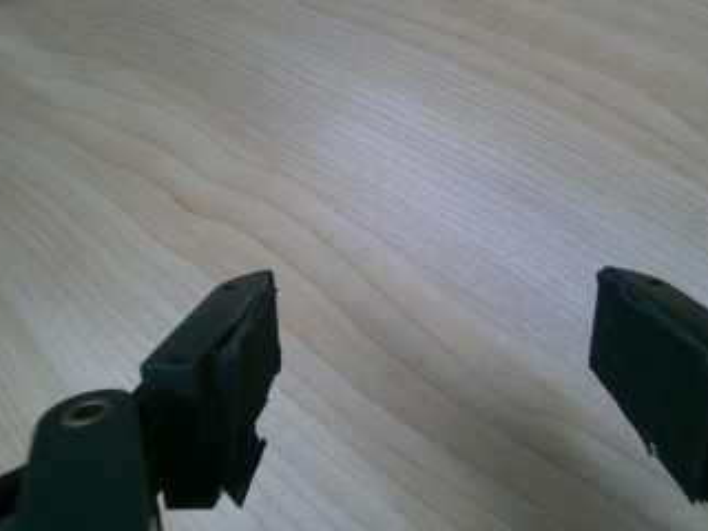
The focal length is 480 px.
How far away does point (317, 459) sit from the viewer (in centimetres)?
13.7

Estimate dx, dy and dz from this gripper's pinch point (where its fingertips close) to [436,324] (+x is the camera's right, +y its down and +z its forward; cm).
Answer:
(0.7, 1.1, 3.2)

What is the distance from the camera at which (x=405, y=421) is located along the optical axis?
0.441ft

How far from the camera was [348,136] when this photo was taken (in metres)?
0.182

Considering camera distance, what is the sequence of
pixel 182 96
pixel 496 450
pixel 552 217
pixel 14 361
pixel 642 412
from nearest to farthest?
pixel 642 412 < pixel 496 450 < pixel 552 217 < pixel 14 361 < pixel 182 96

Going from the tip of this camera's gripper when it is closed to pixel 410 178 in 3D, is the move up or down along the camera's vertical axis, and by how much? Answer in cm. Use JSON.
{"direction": "up", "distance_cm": 3.7}

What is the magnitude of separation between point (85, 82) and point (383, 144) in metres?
0.156

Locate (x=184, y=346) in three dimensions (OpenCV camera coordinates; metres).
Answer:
(-0.024, 0.012, 0.071)

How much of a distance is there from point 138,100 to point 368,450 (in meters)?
0.182

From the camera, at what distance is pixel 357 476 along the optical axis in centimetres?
13.2

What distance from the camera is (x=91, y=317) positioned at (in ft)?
0.584

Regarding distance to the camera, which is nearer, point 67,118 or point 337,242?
point 337,242

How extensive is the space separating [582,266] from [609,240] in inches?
0.47

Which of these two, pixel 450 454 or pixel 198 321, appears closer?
pixel 198 321

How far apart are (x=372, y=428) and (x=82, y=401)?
0.279 feet

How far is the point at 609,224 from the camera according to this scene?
141mm

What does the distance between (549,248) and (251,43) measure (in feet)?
0.526

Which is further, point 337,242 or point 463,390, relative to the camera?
point 337,242

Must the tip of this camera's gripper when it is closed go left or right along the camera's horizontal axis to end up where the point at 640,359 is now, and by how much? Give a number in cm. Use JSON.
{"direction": "right", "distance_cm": 2.9}

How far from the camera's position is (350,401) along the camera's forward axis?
14.1 cm

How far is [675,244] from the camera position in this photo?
5.26 inches

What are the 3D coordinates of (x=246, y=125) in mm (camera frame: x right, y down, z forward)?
(-43, -57, 198)

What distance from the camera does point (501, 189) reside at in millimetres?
156

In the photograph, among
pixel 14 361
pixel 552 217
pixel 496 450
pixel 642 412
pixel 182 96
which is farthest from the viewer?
pixel 182 96

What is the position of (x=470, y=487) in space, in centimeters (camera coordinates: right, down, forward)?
(3.1, 5.8, 12.3)

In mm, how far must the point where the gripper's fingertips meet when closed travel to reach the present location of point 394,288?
41

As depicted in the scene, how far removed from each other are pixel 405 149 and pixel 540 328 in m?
0.079
